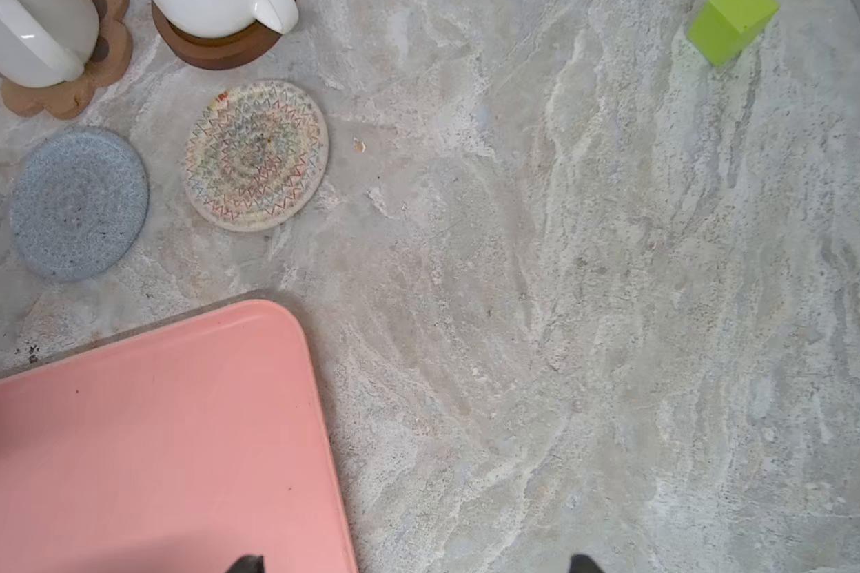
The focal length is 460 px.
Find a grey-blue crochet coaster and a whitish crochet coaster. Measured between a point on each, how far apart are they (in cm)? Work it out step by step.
Grey-blue crochet coaster: pixel (80, 185), depth ≈ 33.3 cm
Whitish crochet coaster: pixel (256, 153), depth ≈ 32.3 cm
Offset in the image plane ≈ 13.0 cm
Depth offset = 33.3 - 32.3 = 1.0 cm
Total distance = √(offset in the image plane² + depth offset²) = √(13.0² + 1.0²) = 13.0 cm
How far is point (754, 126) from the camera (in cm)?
29.6
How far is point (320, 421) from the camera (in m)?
0.28
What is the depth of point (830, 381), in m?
0.26
